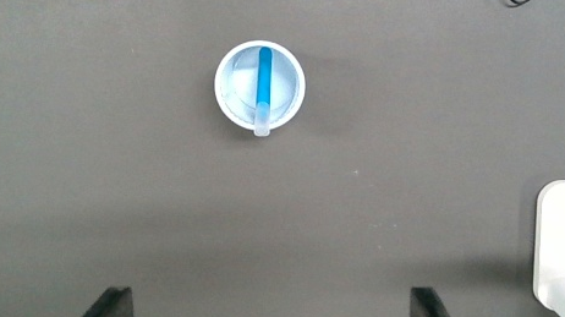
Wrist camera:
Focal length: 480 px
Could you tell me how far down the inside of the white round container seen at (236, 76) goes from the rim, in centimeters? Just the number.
9.0
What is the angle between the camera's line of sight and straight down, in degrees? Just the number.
13
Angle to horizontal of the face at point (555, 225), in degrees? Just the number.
2
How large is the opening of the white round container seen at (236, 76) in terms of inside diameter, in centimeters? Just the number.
8.2
